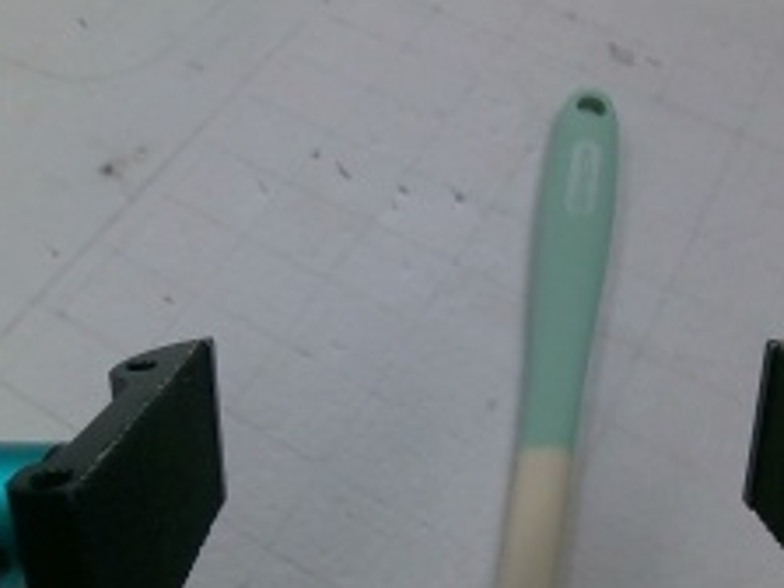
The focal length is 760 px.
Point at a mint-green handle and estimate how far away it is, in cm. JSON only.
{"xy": [575, 201], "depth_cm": 18.9}
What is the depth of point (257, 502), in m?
0.15
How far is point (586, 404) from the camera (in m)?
0.17
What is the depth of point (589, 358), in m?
0.17
